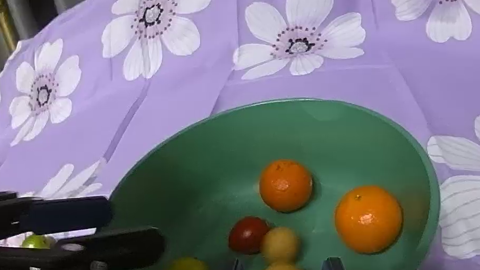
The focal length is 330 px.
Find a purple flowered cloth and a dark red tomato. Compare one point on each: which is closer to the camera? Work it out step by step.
Purple flowered cloth: at (391, 10), depth ≈ 52.0 cm
Dark red tomato: at (247, 234), depth ≈ 22.7 cm
Depths: 22.7 < 52.0
Closer to the camera: dark red tomato
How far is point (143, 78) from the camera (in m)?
0.565
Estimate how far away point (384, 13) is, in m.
0.526
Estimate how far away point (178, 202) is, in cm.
25.4
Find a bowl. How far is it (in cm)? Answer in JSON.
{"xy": [194, 184], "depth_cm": 26.4}
